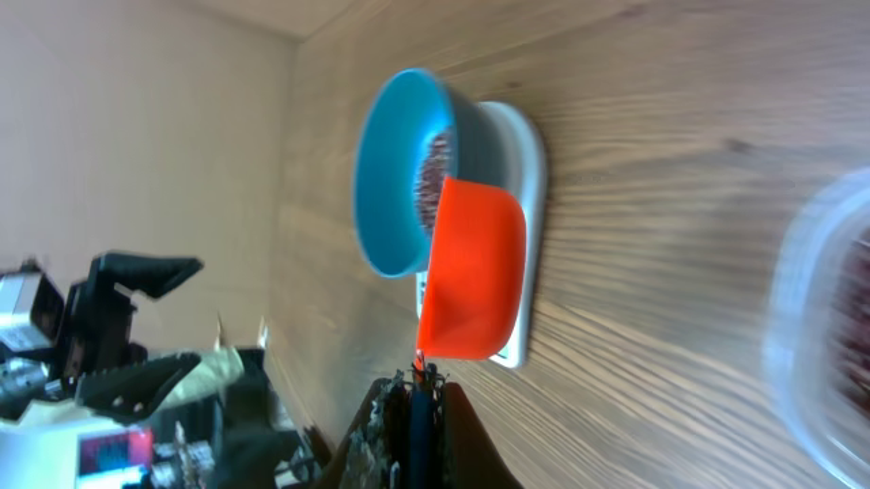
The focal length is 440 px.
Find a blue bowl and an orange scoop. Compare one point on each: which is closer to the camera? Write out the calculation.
Blue bowl: pixel (418, 109), depth ≈ 39.9 cm
Orange scoop: pixel (479, 238), depth ≈ 13.4 cm
Comparison: 13.4 < 39.9
Closer to the camera: orange scoop
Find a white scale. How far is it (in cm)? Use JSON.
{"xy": [518, 135], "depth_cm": 34.6}
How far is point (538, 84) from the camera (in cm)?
37.0
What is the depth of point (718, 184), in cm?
24.6
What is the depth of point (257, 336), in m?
1.09
